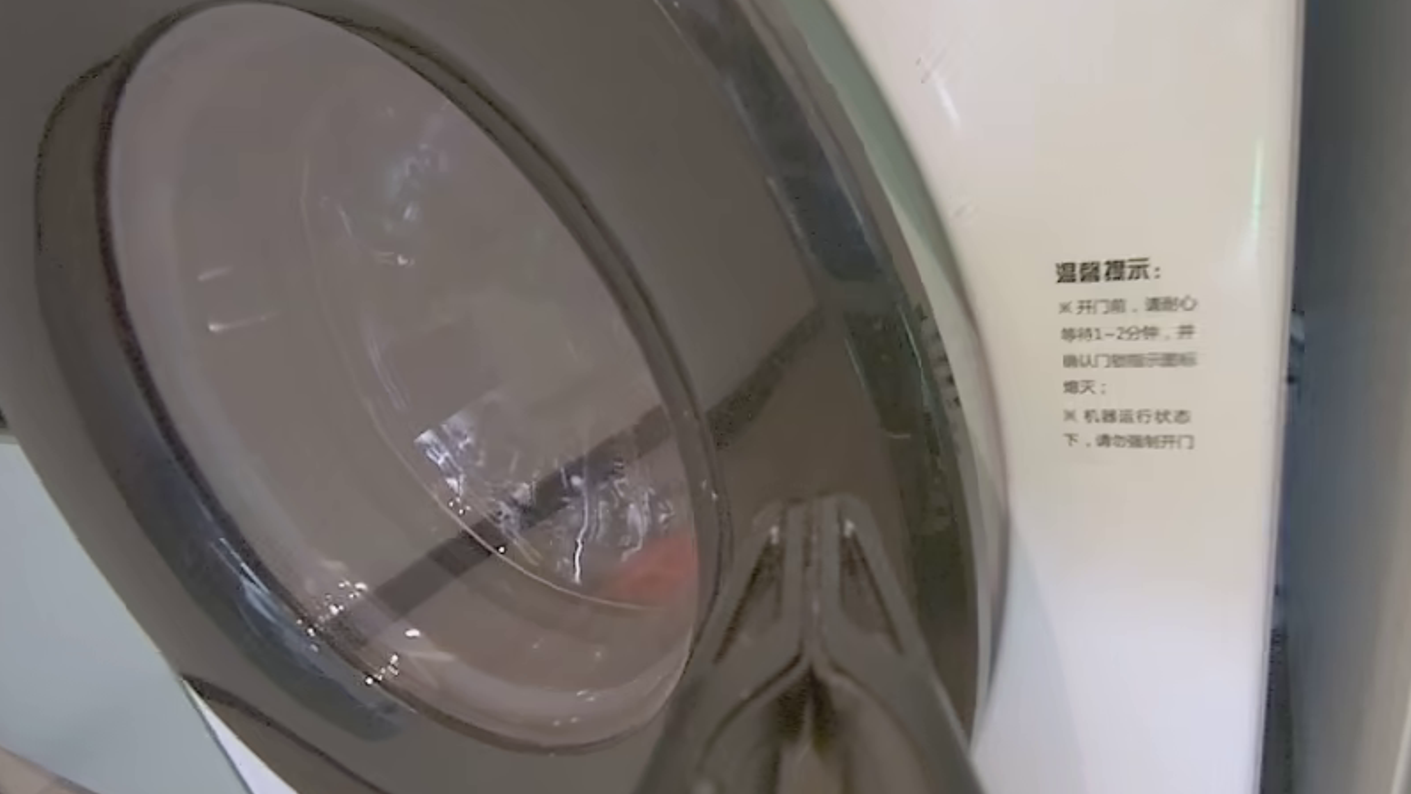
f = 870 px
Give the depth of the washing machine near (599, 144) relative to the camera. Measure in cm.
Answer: Approximately 19.0 centimetres
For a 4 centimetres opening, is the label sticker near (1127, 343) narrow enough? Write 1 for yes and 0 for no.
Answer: 1
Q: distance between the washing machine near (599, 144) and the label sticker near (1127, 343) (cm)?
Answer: Approximately 12.4 centimetres
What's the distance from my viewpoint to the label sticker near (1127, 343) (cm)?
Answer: Approximately 19.0 centimetres
